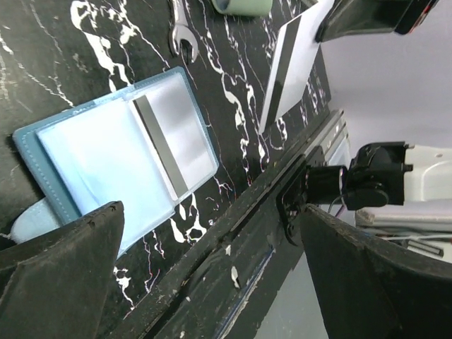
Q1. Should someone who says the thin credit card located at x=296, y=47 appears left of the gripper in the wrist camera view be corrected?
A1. yes

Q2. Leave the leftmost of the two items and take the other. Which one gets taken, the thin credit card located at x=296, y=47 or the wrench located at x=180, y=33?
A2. the thin credit card

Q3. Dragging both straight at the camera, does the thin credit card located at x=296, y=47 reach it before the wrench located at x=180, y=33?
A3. yes

